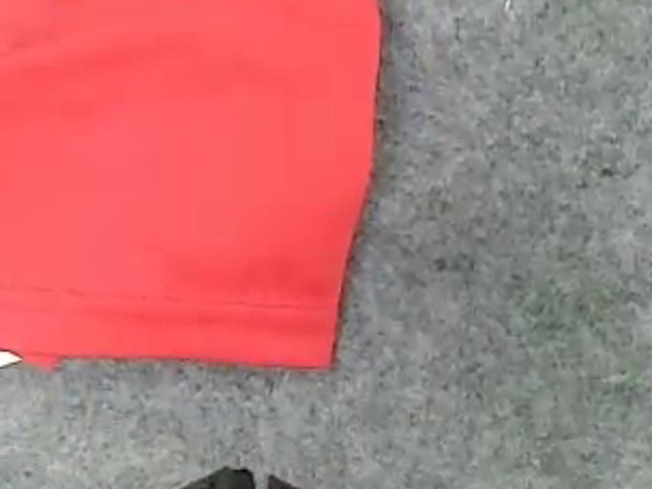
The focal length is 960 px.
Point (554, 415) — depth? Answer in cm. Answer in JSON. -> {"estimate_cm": 25.7}
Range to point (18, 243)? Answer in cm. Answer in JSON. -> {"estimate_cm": 24.2}
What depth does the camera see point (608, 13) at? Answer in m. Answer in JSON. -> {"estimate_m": 0.284}
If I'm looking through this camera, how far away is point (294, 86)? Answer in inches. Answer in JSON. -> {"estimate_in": 10.0}
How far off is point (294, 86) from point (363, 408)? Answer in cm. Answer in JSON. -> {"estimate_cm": 8.5}
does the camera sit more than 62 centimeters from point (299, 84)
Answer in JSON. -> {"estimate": false}
